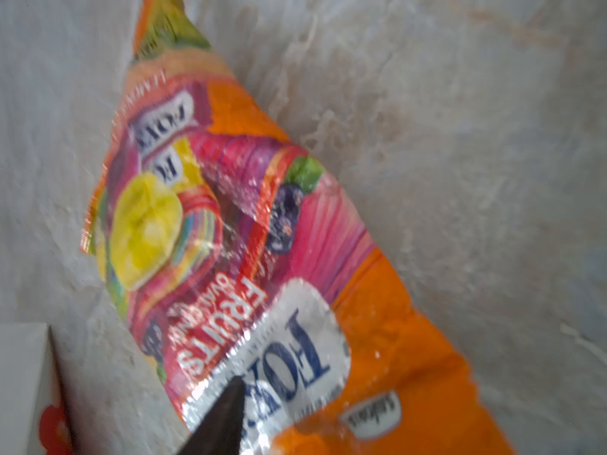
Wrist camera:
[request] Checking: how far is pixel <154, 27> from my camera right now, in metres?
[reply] 0.096m
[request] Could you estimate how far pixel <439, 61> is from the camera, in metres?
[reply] 0.078m
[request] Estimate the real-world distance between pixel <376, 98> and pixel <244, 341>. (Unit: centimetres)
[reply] 9.0cm
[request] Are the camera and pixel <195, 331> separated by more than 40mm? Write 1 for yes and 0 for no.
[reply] 1
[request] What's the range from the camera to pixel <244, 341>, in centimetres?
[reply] 8.8cm
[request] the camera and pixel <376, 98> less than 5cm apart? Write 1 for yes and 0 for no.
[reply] 0
